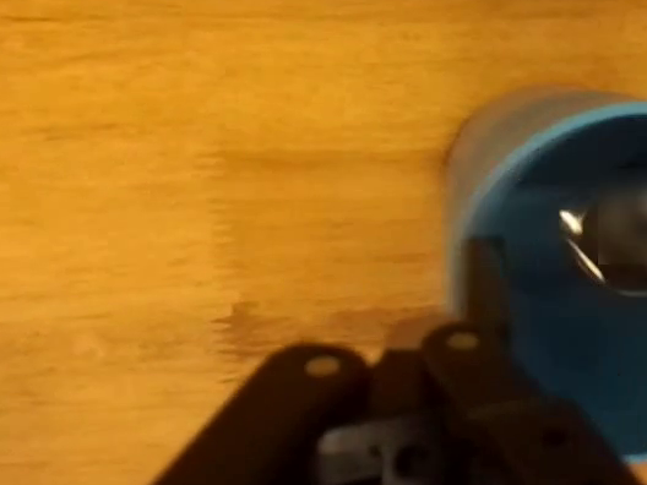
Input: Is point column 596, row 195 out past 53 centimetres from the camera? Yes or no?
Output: No
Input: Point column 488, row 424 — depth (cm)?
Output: 9.7
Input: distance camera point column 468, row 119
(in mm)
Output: 242
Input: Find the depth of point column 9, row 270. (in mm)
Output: 259
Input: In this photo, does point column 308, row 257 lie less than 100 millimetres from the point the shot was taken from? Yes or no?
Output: No
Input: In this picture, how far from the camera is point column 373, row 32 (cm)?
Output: 23.5
